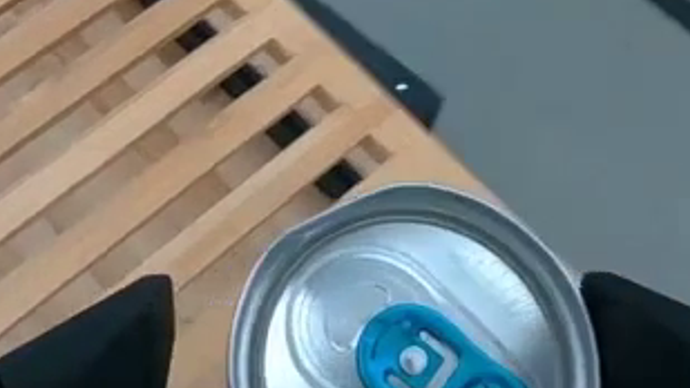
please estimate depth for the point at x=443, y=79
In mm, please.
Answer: The point at x=443, y=79 sits about 1406 millimetres away.
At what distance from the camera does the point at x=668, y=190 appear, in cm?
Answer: About 133.6 centimetres.
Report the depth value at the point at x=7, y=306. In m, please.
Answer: Estimated at 0.231 metres.
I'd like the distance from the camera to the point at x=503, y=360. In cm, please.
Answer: Maybe 9.7 centimetres.
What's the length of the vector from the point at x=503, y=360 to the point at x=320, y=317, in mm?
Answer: Best guess: 25 millimetres.
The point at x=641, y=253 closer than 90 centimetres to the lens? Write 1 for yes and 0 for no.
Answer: 0
